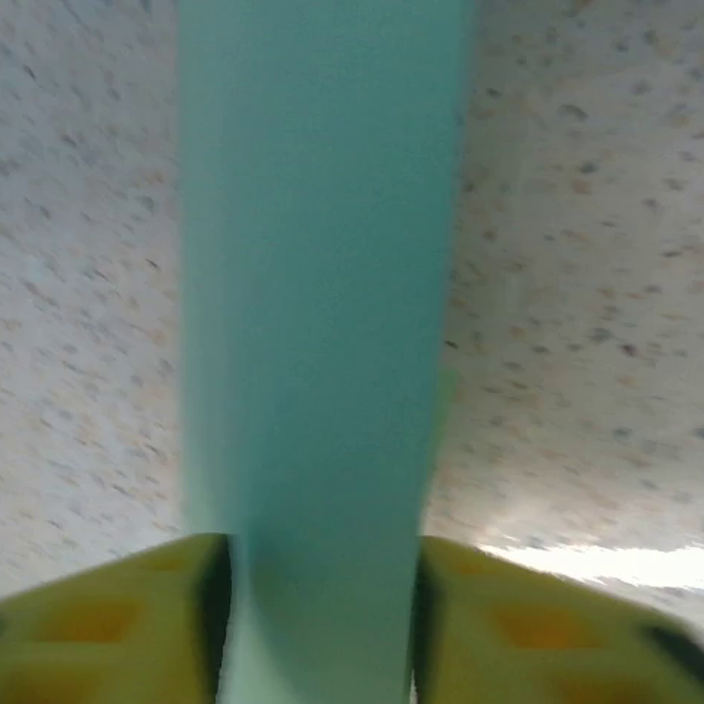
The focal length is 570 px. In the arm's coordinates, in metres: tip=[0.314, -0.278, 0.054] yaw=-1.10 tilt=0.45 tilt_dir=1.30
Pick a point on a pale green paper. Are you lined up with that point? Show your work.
Pale green paper: pixel (320, 109)
Where the gripper would land: (380, 467)
Offset right in the image ≈ -0.012 m
Offset up in the image ≈ 0.079 m
Image right, in the arm's axes = (cos(yaw), sin(yaw)) = (cos(-1.10), sin(-1.10)) = (0.454, -0.891)
Image up, in the arm's axes = (-sin(yaw), cos(yaw)) = (0.891, 0.454)
Move = offset right × image right + offset up × image up = -0.012 × (0.454, -0.891) + 0.079 × (0.891, 0.454) = (0.065, 0.047) m
Target = tip + move = (0.314, -0.278) + (0.065, 0.047) = (0.379, -0.231) m
Distance to move = √(0.065² + 0.047²) = 0.080 m
Lined up (within 0.02 m)? 0.080 ≥ 0.02, so no
